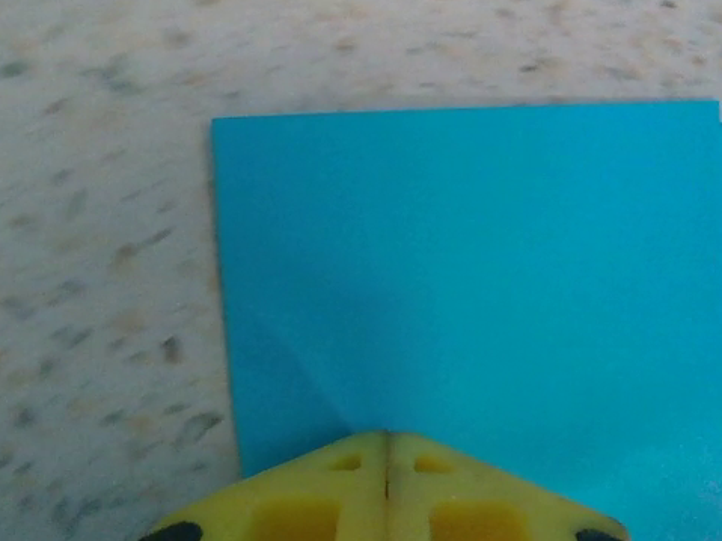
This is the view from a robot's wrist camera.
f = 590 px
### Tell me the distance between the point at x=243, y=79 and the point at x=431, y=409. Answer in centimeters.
That's roughly 5.9 centimeters.

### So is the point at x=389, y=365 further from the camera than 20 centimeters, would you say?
Nope.

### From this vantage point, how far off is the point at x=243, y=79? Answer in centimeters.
Roughly 8.3 centimeters from the viewpoint.

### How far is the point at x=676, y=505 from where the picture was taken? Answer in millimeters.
About 115 millimeters.

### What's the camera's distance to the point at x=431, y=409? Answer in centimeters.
It's roughly 9.6 centimeters from the lens.

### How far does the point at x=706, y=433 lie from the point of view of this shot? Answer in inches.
Approximately 4.5 inches.

